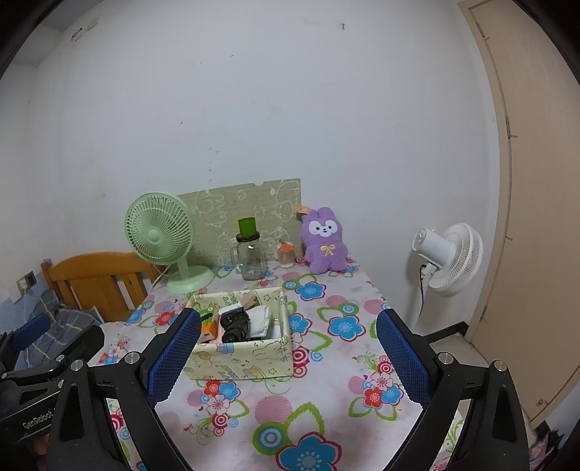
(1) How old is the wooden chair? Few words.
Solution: Can't tell from the photo
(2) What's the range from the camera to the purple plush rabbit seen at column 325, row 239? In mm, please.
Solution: 674
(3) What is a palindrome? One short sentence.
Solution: It is a word or phrase that reads the same backwards.
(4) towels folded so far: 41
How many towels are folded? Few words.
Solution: 41 towels
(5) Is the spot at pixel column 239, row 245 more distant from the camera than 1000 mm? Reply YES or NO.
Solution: NO
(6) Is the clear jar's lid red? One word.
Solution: Green
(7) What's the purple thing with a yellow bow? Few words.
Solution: A plush rabbit toy
